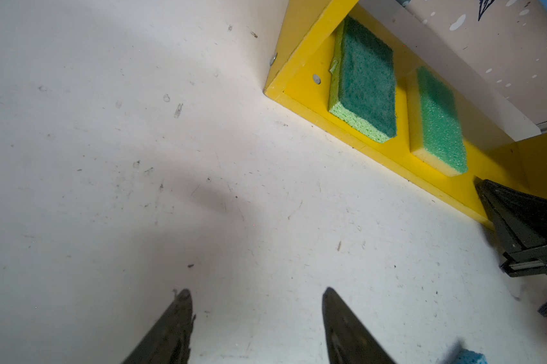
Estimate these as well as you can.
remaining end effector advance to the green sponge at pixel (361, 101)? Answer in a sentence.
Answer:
Ignoring sideways offset, the green sponge at pixel (361, 101) is ahead of the fingertips along the gripper's pointing direction by 13.7cm.
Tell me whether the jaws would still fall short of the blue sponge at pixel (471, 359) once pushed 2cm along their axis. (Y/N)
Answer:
Y
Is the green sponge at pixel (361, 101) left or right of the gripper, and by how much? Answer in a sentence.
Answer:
In the left-right direction, the green sponge at pixel (361, 101) is displaced from the claw by 9.4cm to the right.
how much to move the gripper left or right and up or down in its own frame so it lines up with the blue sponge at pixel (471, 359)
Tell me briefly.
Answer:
The gripper should go 19.3cm to the right and 13.9cm down.
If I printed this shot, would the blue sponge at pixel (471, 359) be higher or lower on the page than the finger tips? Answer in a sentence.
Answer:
In the shot, the blue sponge at pixel (471, 359) appears lower than the finger tips.
